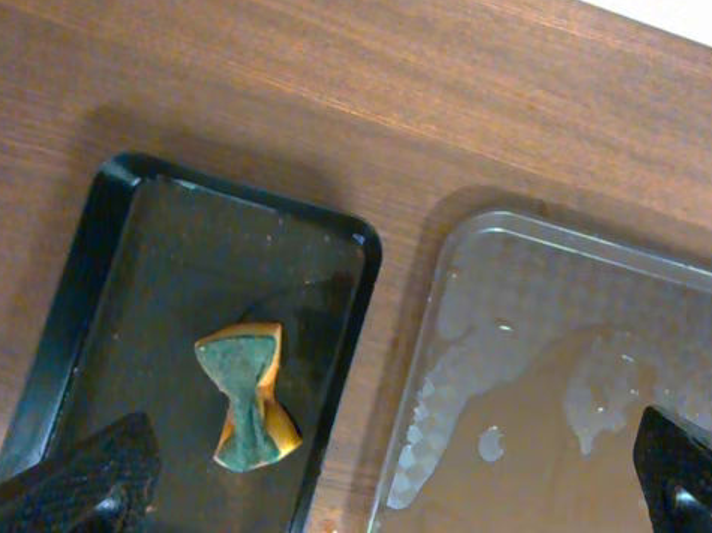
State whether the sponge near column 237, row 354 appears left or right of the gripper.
left

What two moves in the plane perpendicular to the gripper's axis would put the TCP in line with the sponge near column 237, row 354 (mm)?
104 to the left, 117 down

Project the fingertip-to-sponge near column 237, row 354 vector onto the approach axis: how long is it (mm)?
185

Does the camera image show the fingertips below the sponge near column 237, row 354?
yes

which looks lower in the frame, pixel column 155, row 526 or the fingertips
pixel column 155, row 526

